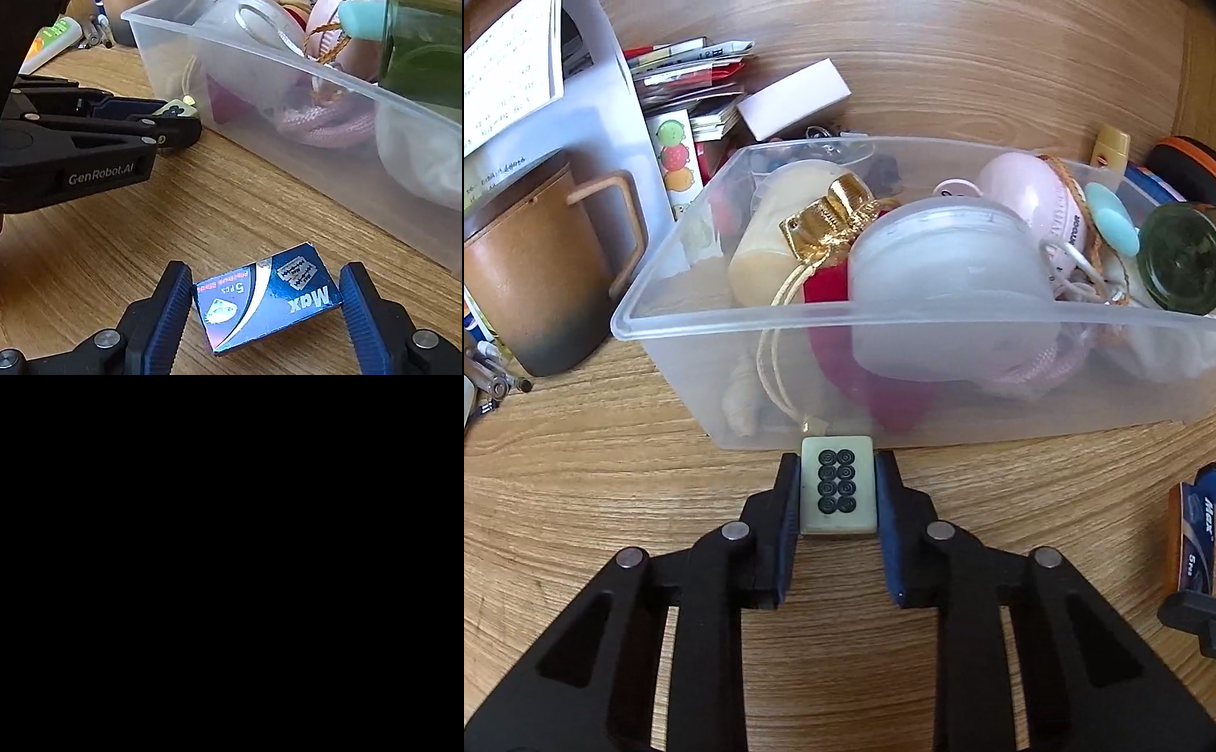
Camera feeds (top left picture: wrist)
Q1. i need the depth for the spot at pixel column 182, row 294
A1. Roughly 108 millimetres.

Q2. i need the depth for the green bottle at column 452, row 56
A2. Roughly 89 millimetres.

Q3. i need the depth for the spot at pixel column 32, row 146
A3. Roughly 109 millimetres.

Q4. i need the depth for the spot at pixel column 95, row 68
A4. Roughly 326 millimetres.

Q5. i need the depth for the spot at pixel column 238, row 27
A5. Roughly 153 millimetres.

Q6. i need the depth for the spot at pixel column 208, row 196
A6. Roughly 190 millimetres.

